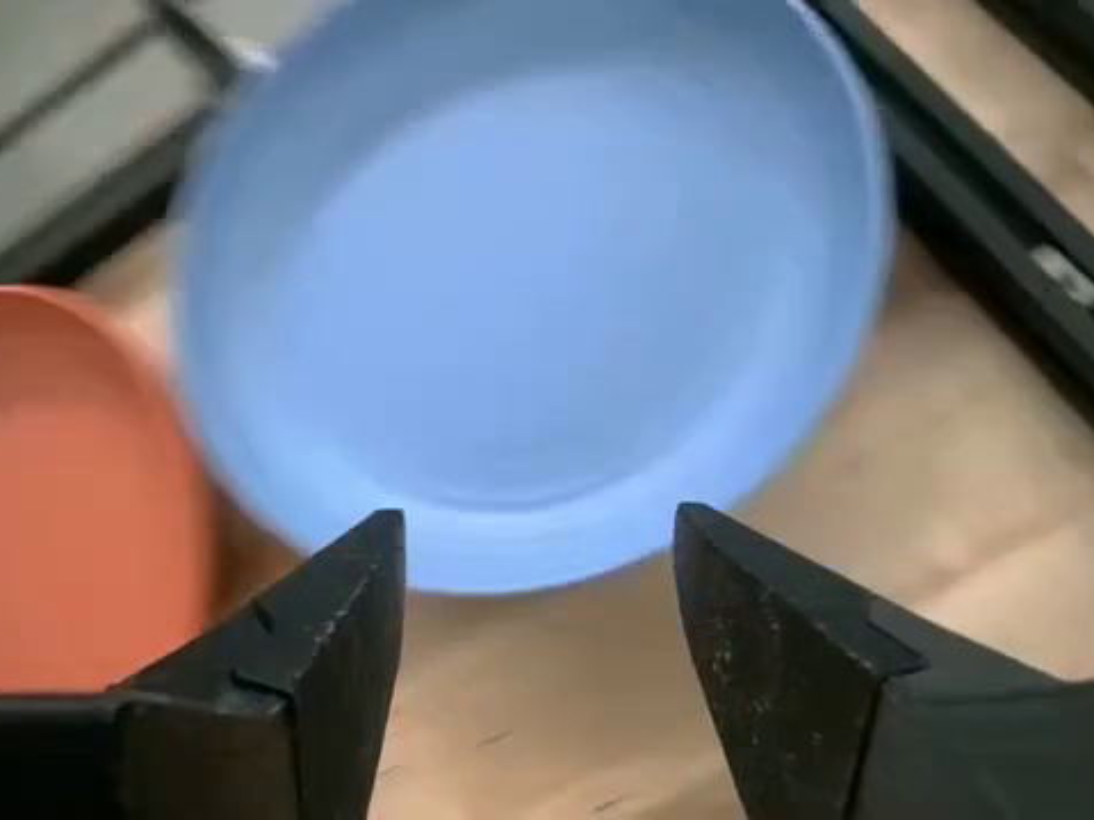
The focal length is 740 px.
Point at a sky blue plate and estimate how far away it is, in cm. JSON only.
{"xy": [536, 238], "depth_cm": 23.1}
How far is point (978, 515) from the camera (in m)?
0.178
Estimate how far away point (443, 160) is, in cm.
24.7
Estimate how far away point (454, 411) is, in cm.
22.1
